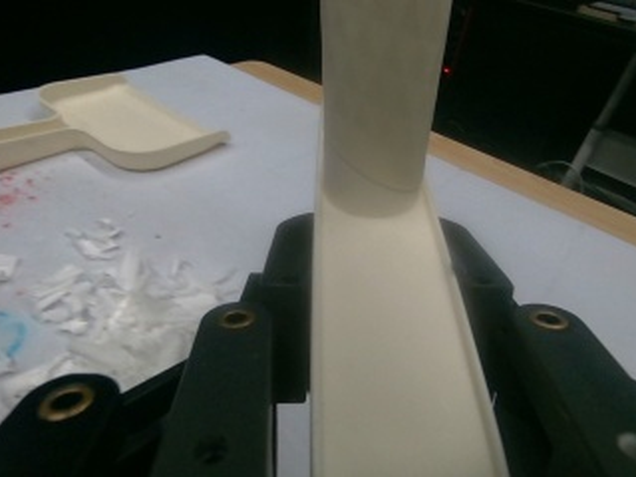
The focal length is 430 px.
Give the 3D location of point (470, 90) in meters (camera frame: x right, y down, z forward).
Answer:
(0.644, -0.627, 1.800)

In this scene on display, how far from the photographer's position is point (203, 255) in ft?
0.944

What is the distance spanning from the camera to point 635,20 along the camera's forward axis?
0.924m

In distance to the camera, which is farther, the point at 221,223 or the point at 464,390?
the point at 221,223

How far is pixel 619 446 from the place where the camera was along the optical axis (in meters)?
0.048

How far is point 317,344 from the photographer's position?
0.073m

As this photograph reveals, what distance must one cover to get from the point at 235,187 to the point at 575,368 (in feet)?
1.043

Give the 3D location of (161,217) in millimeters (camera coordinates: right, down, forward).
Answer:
(-112, -15, 313)

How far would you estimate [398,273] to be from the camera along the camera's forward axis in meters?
0.085

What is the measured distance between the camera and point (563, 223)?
369mm

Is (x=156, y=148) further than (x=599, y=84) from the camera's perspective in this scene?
No

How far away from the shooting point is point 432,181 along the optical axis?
0.399m

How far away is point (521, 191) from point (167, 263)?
1.128 feet

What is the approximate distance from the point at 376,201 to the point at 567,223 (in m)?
0.340

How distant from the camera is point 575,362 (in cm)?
6.1

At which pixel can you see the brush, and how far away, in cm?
(390, 328), 7.6 cm

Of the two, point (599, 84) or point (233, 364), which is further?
point (599, 84)

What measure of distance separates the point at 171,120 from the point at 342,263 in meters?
0.393
